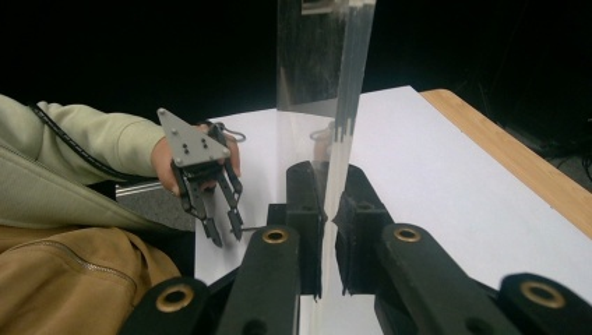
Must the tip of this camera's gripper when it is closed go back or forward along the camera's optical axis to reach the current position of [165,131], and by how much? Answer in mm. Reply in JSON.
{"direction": "forward", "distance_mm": 227}

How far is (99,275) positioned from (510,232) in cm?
50.7

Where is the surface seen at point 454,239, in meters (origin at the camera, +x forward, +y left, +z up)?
(0.398, -0.210, -0.095)

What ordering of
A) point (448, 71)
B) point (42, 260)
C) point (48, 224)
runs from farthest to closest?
point (448, 71), point (48, 224), point (42, 260)

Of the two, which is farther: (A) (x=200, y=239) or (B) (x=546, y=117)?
(B) (x=546, y=117)

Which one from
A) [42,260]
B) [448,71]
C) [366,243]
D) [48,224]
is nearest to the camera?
[366,243]

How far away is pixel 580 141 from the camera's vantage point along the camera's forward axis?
4.540ft

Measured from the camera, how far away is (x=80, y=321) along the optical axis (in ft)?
0.95

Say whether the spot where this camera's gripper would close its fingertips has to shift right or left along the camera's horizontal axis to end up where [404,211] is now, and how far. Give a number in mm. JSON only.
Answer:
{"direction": "right", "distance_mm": 149}

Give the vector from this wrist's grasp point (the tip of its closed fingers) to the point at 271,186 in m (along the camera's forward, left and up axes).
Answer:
(0.386, 0.048, -0.025)

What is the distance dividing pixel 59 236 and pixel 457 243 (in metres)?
0.47

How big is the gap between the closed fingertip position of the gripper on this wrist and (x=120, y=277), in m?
0.33

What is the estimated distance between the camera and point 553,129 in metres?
1.45

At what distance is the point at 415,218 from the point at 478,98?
1.29 m

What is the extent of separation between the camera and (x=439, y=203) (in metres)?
0.45

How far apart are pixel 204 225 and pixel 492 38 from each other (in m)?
1.47

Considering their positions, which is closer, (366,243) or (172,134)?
(366,243)

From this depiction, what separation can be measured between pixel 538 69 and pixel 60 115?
180.7 cm

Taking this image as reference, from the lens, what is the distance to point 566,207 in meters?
0.45

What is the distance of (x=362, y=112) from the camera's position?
0.64 meters

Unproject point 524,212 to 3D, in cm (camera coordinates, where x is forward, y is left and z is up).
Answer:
(42.3, -32.2, -6.4)

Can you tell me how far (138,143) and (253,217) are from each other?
7.50 inches

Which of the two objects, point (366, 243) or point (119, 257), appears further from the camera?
point (119, 257)

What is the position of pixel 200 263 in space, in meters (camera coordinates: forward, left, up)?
(0.398, 0.125, -0.126)

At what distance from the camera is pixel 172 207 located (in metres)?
1.30

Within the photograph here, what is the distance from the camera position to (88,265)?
329mm

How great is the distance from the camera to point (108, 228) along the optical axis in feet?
1.31
